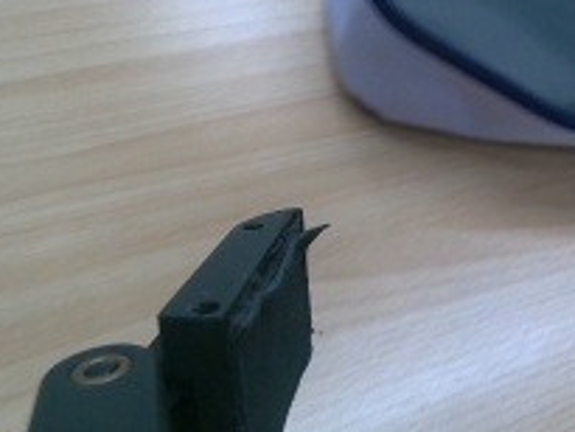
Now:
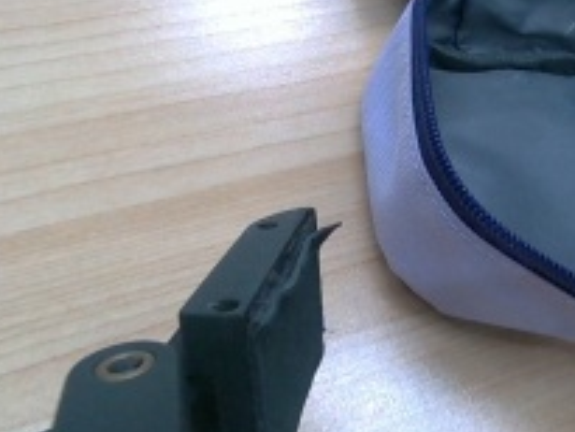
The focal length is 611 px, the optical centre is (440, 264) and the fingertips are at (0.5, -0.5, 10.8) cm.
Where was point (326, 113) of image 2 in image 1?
[292, 4]
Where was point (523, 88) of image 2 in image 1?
out of view
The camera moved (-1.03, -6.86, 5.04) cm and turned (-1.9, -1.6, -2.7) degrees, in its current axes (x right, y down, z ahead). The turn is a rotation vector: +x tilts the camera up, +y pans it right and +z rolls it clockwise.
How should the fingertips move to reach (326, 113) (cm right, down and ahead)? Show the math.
In image 1: (292, 4)
Lens distortion: small
With the camera's turn undone = (292, 4) rotated by (1.9, 1.6, 2.7) degrees = (321, -25)
Parallax in y = -25 - 113 = -138 px
Pixels from centre = -25 - 264 = -289 px
Depth = (focal length * move down - pixels from centre * move ahead) / parallax = (611 * (-6.86) - (-289) * 5.04) / (-138) = (-4191.46 - (-1456.56)) / (-138) = -2734.9 / (-138) = 19.8 cm
Right of the camera = (x - centre x) * depth / focal length = (326 - 440) * 19.8 / 611 = -3.7 cm
Down from the camera = (y - centre y) * depth / focal length = (113 - 264) * 19.8 / 611 = -4.9 cm
From the fingertips = (right, down, depth) - fingertips = (-3.7, -4.9, 19.8) - (0.5, -0.5, 10.8) = (-4.2, -4.4, 9.0) cm
Would closing now pinch that exact spot? no
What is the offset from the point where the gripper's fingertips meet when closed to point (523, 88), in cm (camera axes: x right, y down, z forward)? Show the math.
In image 1: out of view, so can't triangulate
Depth ~ 20.2 cm
Right of the camera = (x - centre x) * depth / focal length = (523 - 440) * 20.2 / 611 = 2.7 cm
Down from the camera = (y - centre y) * depth / focal length = (88 - 264) * 20.2 / 611 = -5.8 cm
From the fingertips = (right, down, depth) - fingertips = (2.7, -5.8, 20.2) - (0.5, -0.5, 10.8) = (2.2, -5.3, 9.4) cm
Would closing now pinch that exact spot? no
